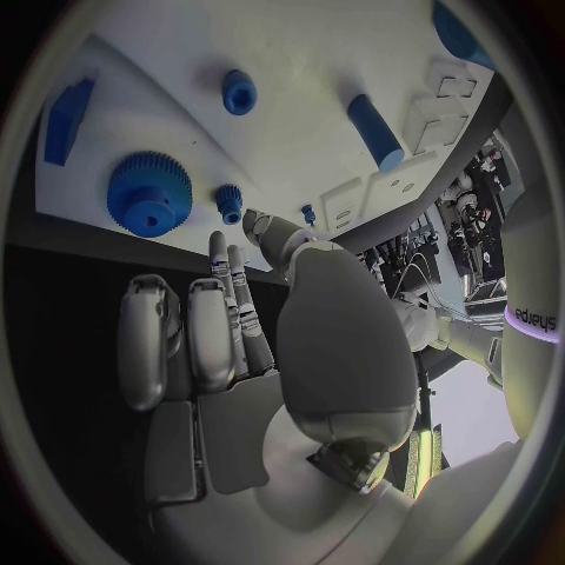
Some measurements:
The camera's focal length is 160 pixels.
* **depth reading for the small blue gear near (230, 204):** 11.5 cm
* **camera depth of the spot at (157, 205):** 7.7 cm
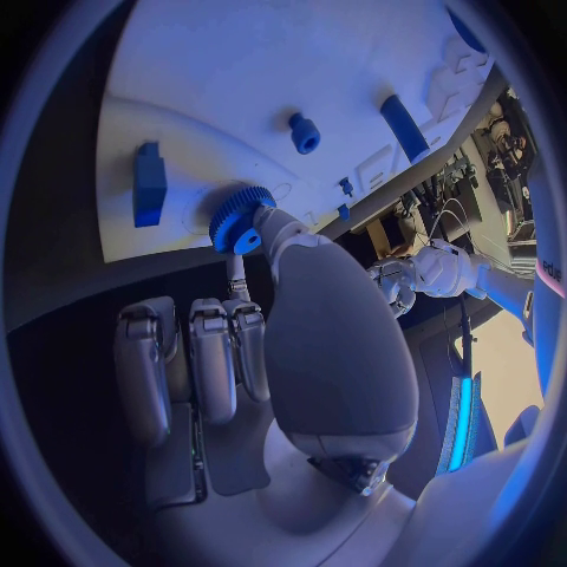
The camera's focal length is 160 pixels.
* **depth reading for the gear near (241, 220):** 12.4 cm
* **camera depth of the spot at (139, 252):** 10.7 cm
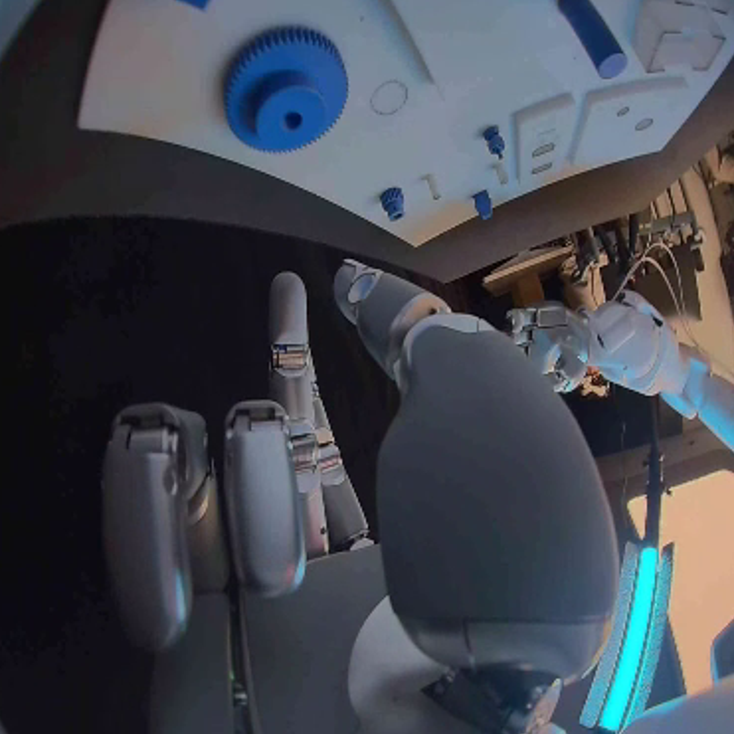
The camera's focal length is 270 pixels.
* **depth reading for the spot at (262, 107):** 9.6 cm
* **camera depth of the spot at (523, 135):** 17.4 cm
